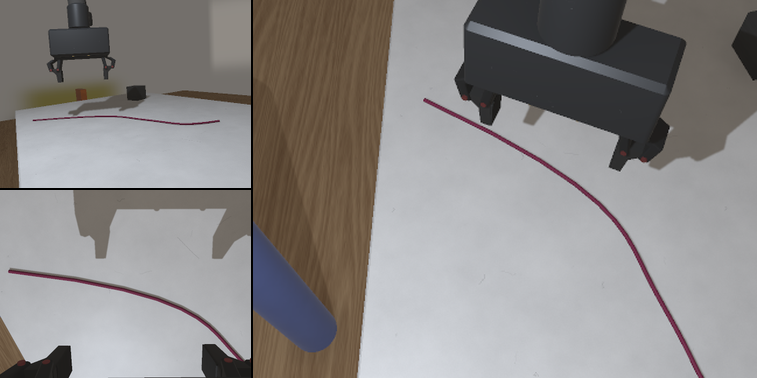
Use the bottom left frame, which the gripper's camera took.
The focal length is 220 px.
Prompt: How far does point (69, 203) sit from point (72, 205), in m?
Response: Just about 0.003 m.

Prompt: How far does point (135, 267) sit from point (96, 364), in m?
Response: Just about 0.128 m.

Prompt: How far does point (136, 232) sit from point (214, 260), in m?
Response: Just about 0.089 m.

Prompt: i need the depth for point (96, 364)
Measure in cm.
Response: Roughly 26.6 cm from the viewpoint.

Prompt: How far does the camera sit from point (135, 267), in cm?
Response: Close to 23.9 cm.

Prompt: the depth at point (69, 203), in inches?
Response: It's about 9.1 in away.

